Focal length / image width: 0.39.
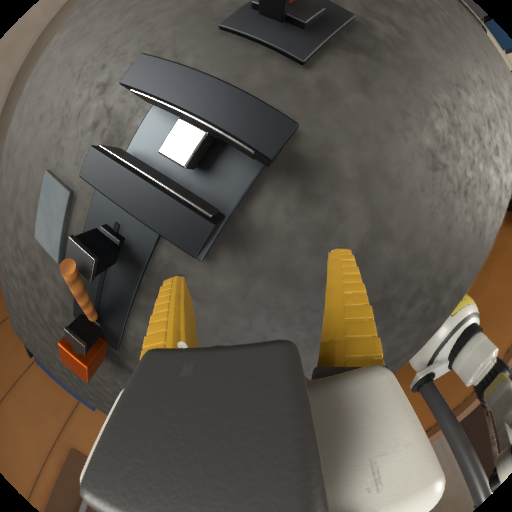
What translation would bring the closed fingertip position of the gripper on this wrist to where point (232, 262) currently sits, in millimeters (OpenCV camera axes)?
(-37, -8, 142)

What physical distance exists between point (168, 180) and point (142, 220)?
6.1cm

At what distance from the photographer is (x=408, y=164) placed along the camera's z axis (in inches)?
9.82

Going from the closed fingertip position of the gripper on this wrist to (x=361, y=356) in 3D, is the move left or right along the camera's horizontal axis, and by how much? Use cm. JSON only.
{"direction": "right", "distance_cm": 3.5}

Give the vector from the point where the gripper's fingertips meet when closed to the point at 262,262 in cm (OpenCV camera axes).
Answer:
(0.9, -0.8, 14.2)

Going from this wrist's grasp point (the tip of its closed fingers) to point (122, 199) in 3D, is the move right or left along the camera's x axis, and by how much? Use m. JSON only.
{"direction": "left", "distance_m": 0.154}

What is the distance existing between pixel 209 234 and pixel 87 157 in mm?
196

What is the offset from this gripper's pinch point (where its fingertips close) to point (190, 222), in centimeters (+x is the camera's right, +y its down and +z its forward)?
(-6.9, -5.2, 3.1)

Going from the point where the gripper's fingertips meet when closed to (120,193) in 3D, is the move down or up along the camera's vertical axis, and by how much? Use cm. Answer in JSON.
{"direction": "up", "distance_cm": 8.9}

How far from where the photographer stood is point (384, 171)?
10.13 inches

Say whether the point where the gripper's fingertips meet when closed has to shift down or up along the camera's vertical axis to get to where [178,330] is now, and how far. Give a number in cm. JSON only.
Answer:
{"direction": "down", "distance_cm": 2.0}

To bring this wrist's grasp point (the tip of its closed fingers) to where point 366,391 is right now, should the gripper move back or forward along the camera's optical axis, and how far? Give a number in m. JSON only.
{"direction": "back", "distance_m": 0.133}

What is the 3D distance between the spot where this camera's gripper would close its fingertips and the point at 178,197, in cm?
12.2

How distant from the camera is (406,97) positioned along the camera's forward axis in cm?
20.5

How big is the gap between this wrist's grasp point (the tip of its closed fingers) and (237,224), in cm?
14.1

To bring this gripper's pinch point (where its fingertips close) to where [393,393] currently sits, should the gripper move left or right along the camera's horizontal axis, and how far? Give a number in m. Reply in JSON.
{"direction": "right", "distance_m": 0.031}

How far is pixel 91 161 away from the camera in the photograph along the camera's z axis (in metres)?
0.172

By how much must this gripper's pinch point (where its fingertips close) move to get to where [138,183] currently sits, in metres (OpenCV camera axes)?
(-0.129, -0.097, 0.016)

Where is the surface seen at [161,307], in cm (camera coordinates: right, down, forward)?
(-5.9, 3.2, 11.4)

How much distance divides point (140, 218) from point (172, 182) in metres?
0.061
